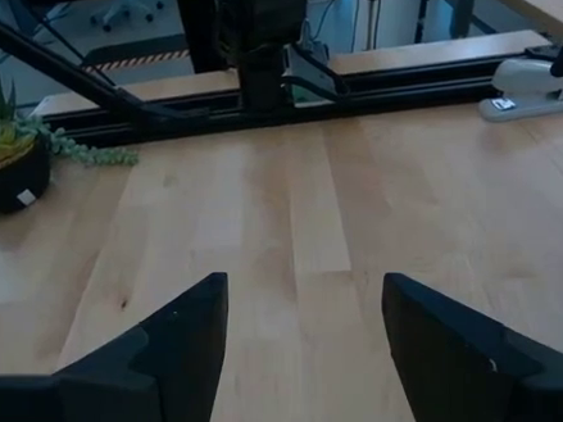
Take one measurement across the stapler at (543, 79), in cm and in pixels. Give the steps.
Real size ≈ 5.4 cm
Edges: (541, 61), (549, 113)
Apparent size = sqrt((549 - 541)^2 + (113 - 61)^2) = 53 px
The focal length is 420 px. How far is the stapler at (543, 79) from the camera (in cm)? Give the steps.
Depth = focal length * real size / apparent size = 420 * 5.4 / 53 = 42.8 cm
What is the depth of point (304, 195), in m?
0.39
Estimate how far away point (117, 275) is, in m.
0.35
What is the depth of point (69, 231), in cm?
40.1
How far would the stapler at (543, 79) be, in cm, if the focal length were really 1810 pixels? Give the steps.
Depth = focal length * real size / apparent size = 1810 * 5.4 / 53 = 184.4 cm
